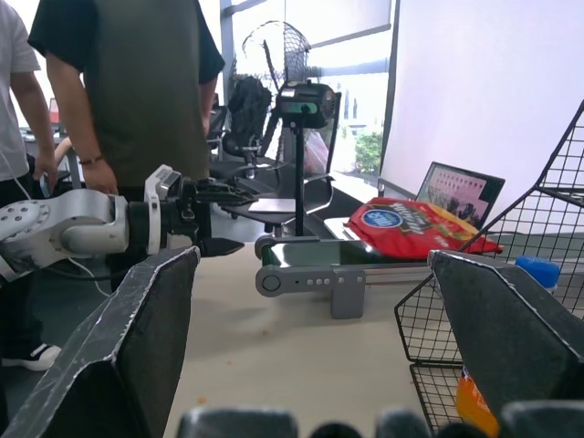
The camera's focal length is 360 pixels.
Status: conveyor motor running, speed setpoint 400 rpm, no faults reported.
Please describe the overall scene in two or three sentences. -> The scene is an indoor workspace with large windows, viewed from between two dark gripper fingers. A light-coloured table holds a small conveyor with a red package on it, alongside a black wire basket, while a white and black robot arm extends from the left. Two people stand on the left, and a chair and a fan are visible in the background.
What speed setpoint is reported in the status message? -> 400 rpm
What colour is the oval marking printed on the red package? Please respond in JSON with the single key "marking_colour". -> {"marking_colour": "blue"}
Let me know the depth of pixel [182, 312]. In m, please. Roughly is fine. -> 0.09 m.
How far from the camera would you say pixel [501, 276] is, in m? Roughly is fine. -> 0.07 m.
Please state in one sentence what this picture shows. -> The picture shows a robotic workspace in which a small conveyor carrying a red package stands on a table, with a robot arm to the left and a black wire basket to the right.
